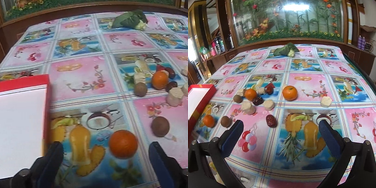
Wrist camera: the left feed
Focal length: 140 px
**Question:** Is the orange at <123, 144>'s width under 0.021 m? Answer yes or no.
**Answer:** No

